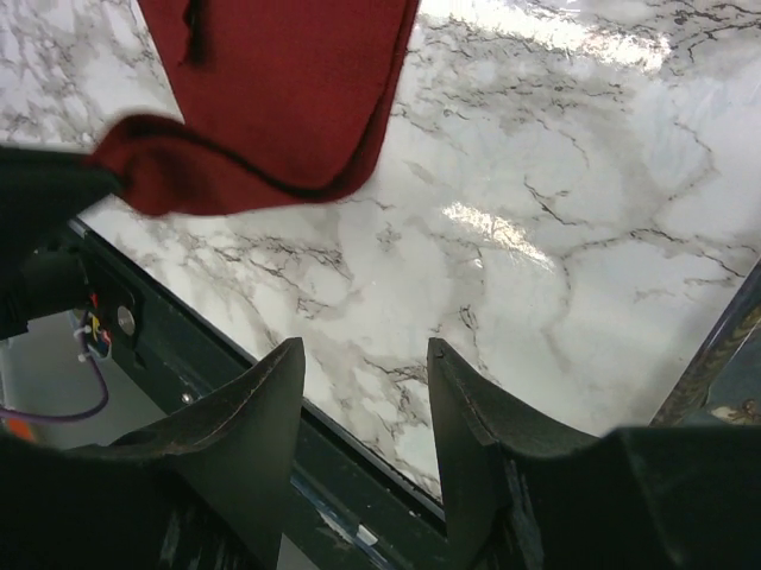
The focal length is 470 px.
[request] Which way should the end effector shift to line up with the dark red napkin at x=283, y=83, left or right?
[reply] Left.
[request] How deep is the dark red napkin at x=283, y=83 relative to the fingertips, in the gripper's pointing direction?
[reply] Roughly 7.3 inches.
